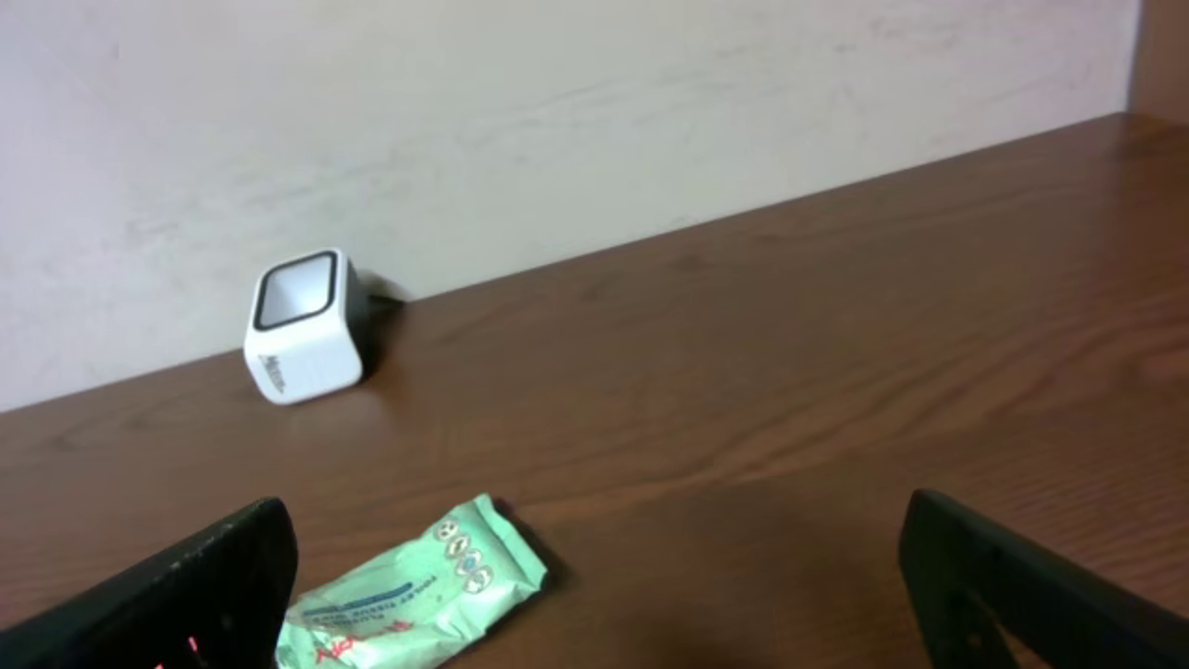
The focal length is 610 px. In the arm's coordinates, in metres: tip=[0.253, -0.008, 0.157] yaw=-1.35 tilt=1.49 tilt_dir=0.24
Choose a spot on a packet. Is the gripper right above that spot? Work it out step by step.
Packet: at (411, 606)
Going straight down, the gripper lands: below the image
Gap right in the image ≈ -0.120 m
Gap up in the image ≈ 0.108 m
Image right, in the arm's axes = (cos(yaw), sin(yaw)) = (cos(-1.35), sin(-1.35)) = (0.219, -0.976)
Image up, in the arm's axes = (-sin(yaw), cos(yaw)) = (0.976, 0.219)
Move = gap right * image right + gap up * image up = -0.120 * (0.219, -0.976) + 0.108 * (0.976, 0.219) = (0.079, 0.141) m
Target = tip + move = (0.253, -0.008) + (0.079, 0.141) = (0.332, 0.133) m
Length of the move = sqrt(0.079^2 + 0.141^2) = 0.162 m
Lined up (within 0.02 m)? 0.162 >= 0.02, so no
